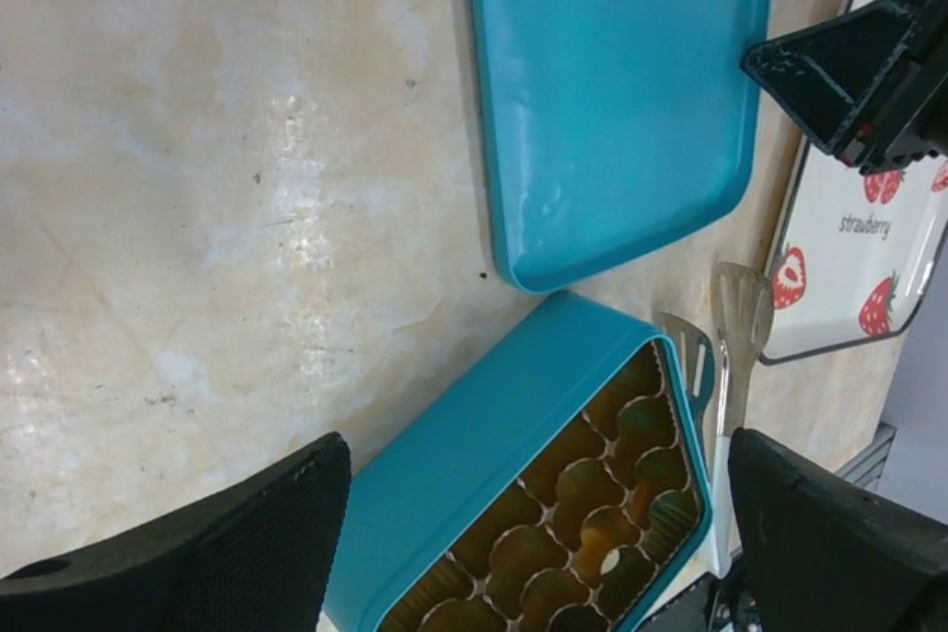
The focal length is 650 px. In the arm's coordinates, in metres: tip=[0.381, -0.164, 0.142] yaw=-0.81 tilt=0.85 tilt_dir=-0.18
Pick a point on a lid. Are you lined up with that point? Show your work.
Lid: pixel (620, 97)
Where the gripper would land if lowered vertically: (305, 313)
Gap right in the image: about 0.157 m
Gap up in the image: about 0.070 m
Image right, in the arm's axes = (cos(yaw), sin(yaw)) = (cos(-0.81), sin(-0.81)) = (0.689, -0.724)
Image up, in the arm's axes = (-sin(yaw), cos(yaw)) = (0.724, 0.689)
Move = gap right * image right + gap up * image up = 0.157 * (0.689, -0.724) + 0.070 * (0.724, 0.689) = (0.159, -0.065) m
New position = tip + move = (0.381, -0.164) + (0.159, -0.065) = (0.540, -0.229) m
Distance to move = sqrt(0.159^2 + (-0.065)^2) = 0.172 m
Lined up (within 0.02 m)? 0.172 >= 0.02, so no
